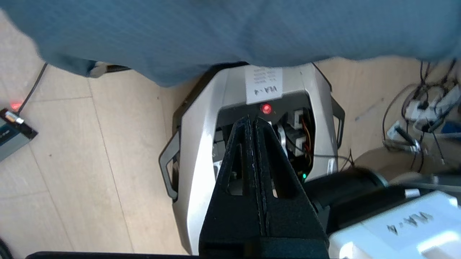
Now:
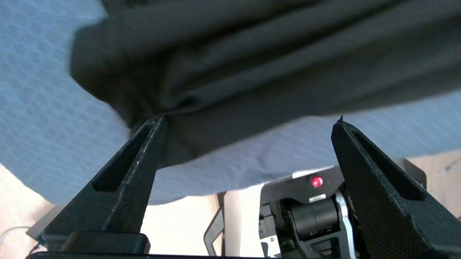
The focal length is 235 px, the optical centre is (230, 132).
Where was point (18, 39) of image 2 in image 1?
out of view
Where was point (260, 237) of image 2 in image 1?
[213, 160]
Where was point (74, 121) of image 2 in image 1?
out of view
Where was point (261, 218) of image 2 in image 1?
[214, 142]
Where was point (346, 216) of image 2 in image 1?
[284, 146]
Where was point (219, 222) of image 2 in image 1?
[175, 143]
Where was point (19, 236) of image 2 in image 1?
out of view
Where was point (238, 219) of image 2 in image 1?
[195, 139]
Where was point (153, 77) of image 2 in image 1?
out of view
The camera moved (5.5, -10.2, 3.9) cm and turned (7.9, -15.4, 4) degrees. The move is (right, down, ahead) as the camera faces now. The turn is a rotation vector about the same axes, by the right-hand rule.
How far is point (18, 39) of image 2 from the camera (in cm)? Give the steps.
Same point in image 1: out of view, so can't triangulate
Depth by eye ≈ 13.4 cm
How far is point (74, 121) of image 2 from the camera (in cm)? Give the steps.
Same point in image 1: out of view, so can't triangulate
Depth by eye ≈ 14.5 cm
